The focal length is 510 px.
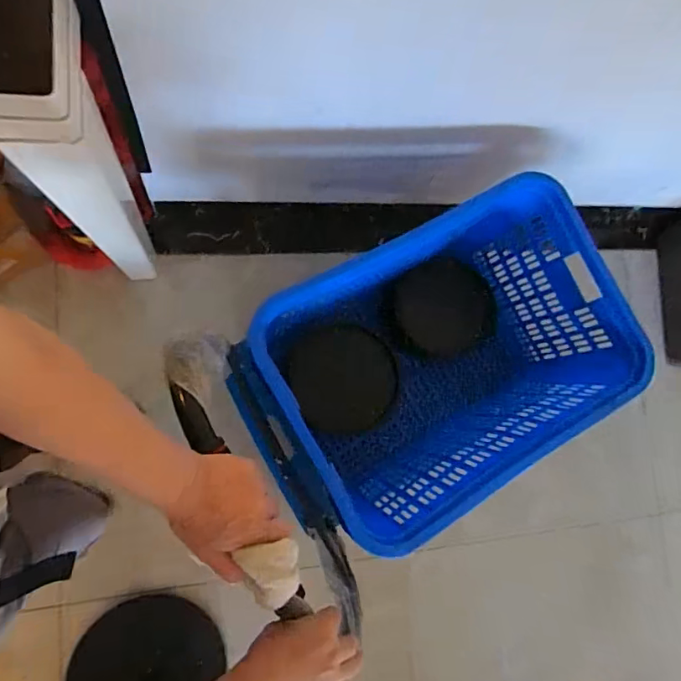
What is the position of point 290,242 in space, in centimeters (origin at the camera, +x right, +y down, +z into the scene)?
(-12.9, -25.3, 130.9)

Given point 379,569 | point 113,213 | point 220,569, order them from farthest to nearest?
1. point 379,569
2. point 113,213
3. point 220,569

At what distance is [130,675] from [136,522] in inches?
12.21

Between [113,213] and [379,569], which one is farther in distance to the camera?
[379,569]

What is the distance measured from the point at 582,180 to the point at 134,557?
4.595ft

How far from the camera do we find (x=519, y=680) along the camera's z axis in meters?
1.078

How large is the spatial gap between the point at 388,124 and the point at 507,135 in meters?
0.247

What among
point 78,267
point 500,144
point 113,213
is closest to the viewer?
point 113,213

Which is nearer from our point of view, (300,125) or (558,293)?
(300,125)

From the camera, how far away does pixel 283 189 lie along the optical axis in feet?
3.783

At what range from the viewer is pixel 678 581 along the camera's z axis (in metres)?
1.383

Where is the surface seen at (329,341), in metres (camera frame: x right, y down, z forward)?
(-0.025, 0.003, 1.117)

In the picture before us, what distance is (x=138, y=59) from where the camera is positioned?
675 mm

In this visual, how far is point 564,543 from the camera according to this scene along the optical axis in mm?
1267

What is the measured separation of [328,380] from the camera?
1.089 m

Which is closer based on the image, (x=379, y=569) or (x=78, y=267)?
(x=78, y=267)

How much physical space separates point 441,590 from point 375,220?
934 millimetres

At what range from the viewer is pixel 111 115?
2.791 feet

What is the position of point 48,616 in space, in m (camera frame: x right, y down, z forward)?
(-0.637, 0.603, 1.102)

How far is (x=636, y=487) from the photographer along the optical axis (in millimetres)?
1277

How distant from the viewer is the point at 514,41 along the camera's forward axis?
30.12 inches

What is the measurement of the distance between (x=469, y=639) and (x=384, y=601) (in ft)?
0.674

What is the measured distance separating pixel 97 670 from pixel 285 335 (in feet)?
2.567
